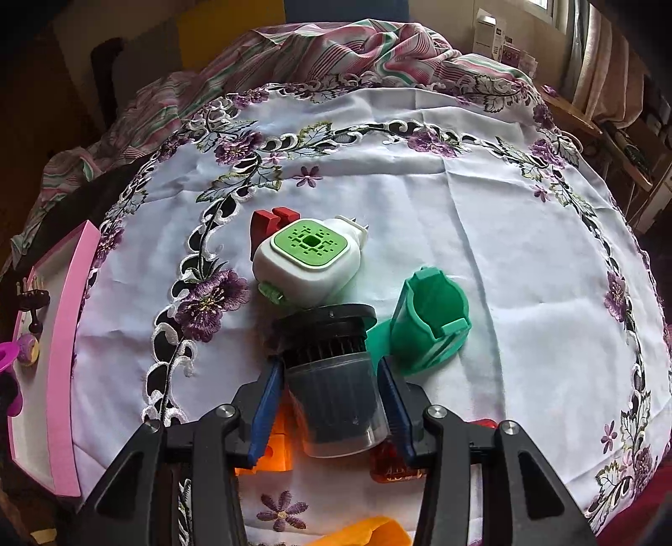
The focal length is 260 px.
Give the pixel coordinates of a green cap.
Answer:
[433,323]

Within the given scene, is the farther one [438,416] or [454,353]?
[454,353]

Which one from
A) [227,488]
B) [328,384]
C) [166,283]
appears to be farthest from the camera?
[166,283]

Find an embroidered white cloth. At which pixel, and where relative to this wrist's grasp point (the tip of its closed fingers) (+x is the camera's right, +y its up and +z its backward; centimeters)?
(420, 201), offset (7.8, 11.6, -7.6)

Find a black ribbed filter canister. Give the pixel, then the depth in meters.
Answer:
(332, 378), 0.106 meters

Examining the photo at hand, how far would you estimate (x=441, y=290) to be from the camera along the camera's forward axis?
4.32 inches

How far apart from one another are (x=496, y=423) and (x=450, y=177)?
0.217 meters

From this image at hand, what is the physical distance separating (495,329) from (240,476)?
0.612 feet

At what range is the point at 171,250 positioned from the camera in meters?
0.202

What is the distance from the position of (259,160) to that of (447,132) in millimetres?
235

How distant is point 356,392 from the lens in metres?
0.105

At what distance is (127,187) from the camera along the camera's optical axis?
269 mm

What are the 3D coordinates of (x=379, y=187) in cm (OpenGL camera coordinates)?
(4.5, 9.5, -21.6)

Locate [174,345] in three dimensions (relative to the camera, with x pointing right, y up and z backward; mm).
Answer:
(-112, -38, -159)

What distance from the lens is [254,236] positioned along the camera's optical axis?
6.24 inches

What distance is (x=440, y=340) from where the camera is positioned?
9.6 centimetres

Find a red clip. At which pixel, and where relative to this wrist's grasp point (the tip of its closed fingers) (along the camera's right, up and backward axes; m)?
[264,222], offset (-0.041, 0.080, -0.020)

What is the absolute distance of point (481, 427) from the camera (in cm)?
7.2

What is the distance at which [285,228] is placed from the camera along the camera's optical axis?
5.75 inches

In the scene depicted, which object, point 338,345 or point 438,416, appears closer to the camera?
point 438,416
